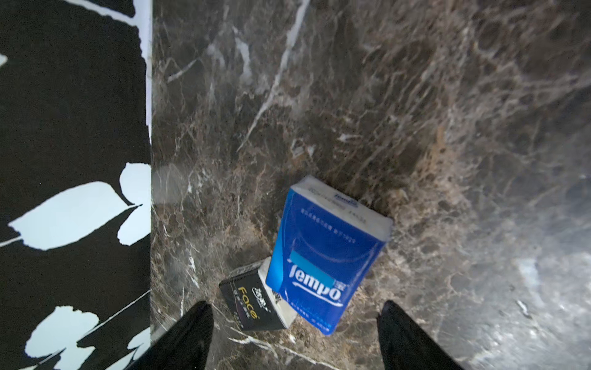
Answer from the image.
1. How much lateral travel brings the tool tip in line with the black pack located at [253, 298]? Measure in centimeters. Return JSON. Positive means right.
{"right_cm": -3.3}
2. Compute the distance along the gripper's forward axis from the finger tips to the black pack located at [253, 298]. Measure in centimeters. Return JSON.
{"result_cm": 5.1}
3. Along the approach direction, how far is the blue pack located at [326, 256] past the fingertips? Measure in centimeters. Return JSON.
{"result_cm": 2.0}
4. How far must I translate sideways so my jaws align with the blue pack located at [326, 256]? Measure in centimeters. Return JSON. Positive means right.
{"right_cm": 1.7}
